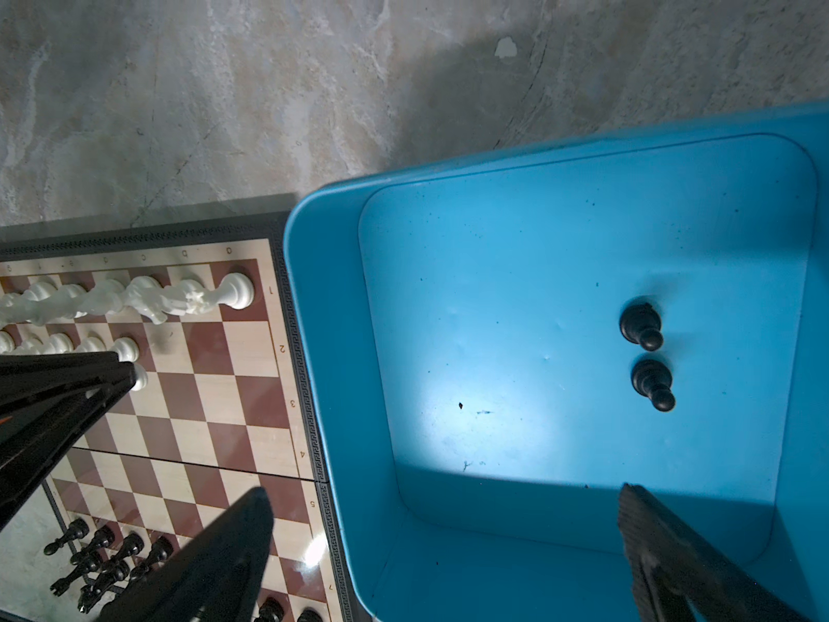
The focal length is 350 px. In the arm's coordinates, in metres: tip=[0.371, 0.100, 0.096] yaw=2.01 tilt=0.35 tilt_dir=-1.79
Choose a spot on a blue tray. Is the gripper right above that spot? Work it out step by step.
Blue tray: pixel (329, 377)
Going straight down, the gripper lands at: (487, 368)
Error right in the image ≈ -0.058 m
Error up in the image ≈ 0.010 m, after correcting for the viewing angle (in raw pixels, the point is below the landing spot)
Image right, in the arm's axes = (cos(yaw), sin(yaw)) = (cos(2.01), sin(2.01)) = (-0.425, 0.905)
Image up, in the arm's axes = (-sin(yaw), cos(yaw)) = (-0.905, -0.425)
Move = error right × image right + error up × image up = -0.058 × (-0.425, 0.905) + 0.010 × (-0.905, -0.425) = (0.016, -0.057) m
New position = tip + move = (0.371, 0.100) + (0.016, -0.057) = (0.387, 0.043) m
Length of the move = √(0.016² + (-0.057)²) = 0.059 m
Lined up (within 0.02 m)? 0.059 ≥ 0.02, so no
